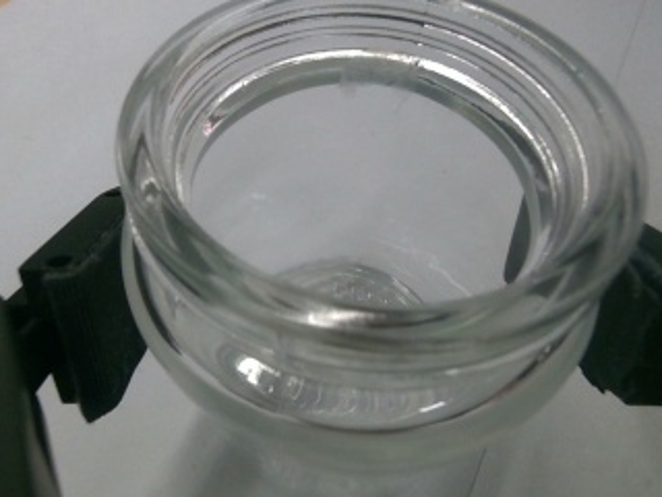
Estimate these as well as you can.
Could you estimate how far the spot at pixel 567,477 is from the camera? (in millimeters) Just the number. 126
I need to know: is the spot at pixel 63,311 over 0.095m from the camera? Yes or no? No.
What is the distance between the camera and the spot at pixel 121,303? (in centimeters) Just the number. 8.0
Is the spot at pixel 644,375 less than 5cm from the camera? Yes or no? No.
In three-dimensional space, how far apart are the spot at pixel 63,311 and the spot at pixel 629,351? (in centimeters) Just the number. 9.4
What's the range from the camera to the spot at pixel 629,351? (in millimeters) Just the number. 77
